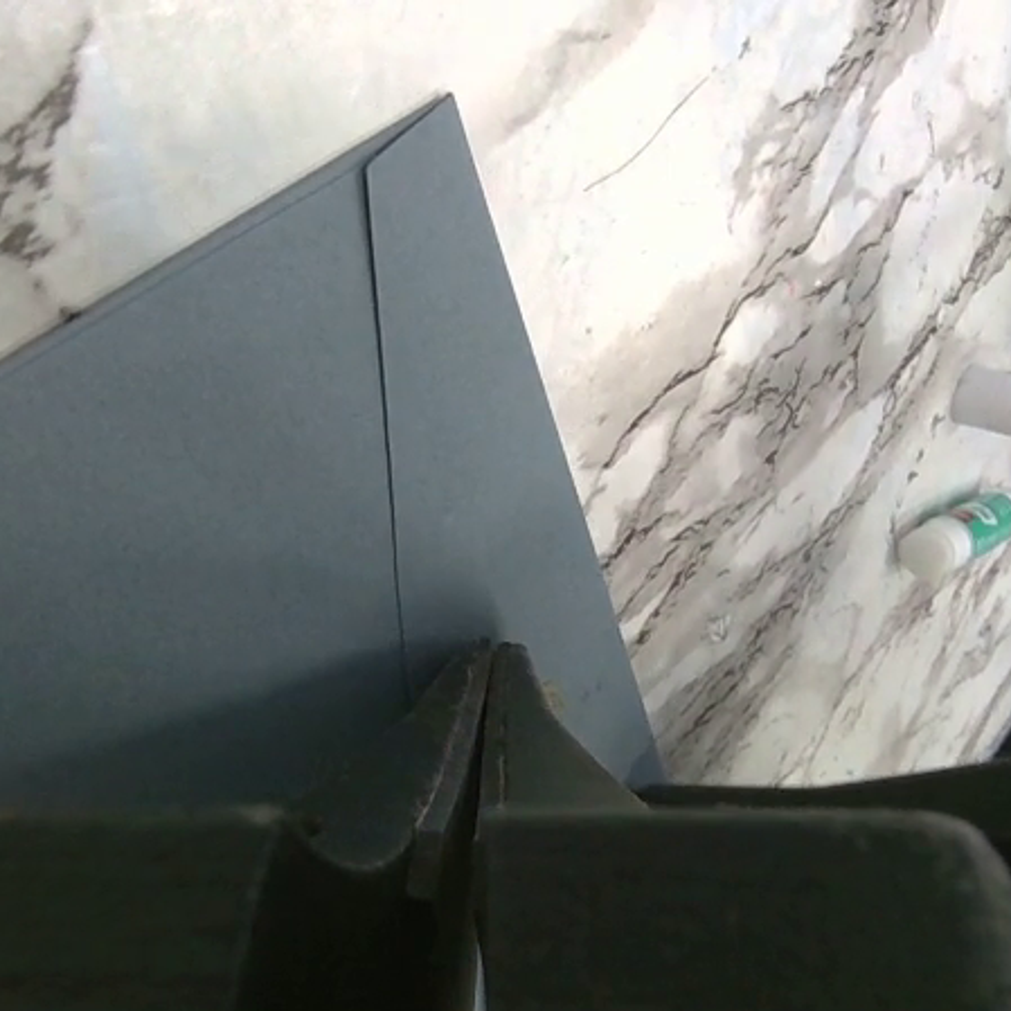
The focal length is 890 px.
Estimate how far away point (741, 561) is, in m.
0.215
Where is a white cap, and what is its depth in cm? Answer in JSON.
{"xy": [996, 399], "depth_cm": 28.0}
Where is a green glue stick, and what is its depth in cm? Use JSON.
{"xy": [989, 519], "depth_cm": 30.4}
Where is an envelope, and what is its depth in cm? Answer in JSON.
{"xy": [185, 550], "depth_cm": 10.7}
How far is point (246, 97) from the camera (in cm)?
9.7
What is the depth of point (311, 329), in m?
0.110
